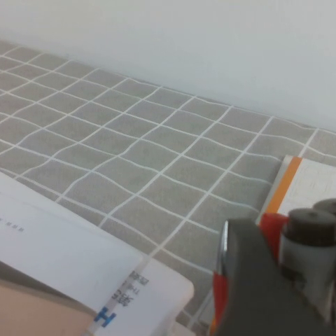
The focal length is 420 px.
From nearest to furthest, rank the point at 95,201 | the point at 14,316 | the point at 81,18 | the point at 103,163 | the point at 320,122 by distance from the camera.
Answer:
the point at 14,316 < the point at 95,201 < the point at 103,163 < the point at 320,122 < the point at 81,18

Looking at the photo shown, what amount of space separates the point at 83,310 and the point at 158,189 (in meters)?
0.149

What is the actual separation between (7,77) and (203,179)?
0.310 meters

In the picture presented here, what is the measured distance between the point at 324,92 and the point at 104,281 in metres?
0.318

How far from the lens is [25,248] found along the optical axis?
254 millimetres

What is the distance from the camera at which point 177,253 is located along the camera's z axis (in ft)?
0.984

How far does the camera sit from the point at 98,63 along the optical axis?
0.571 m

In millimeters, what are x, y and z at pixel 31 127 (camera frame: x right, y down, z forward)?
(-142, -43, 435)

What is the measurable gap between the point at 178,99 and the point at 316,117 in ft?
0.496

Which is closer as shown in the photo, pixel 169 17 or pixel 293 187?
pixel 293 187

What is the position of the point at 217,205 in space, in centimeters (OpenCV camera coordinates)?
(4.1, 3.0, 34.7)

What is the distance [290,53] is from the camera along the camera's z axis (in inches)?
17.34

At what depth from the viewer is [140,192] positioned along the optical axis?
1.160ft

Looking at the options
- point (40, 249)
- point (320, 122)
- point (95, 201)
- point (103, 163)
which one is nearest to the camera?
point (40, 249)

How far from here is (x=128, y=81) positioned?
1.757 feet

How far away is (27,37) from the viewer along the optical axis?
61.3 cm

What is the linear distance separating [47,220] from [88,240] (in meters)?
0.034

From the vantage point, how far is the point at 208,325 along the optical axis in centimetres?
25.5

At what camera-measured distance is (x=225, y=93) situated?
50.1 cm

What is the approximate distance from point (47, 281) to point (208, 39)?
13.21 inches

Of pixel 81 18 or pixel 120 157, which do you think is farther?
pixel 81 18

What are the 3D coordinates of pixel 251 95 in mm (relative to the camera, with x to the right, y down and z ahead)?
(93, -83, 486)
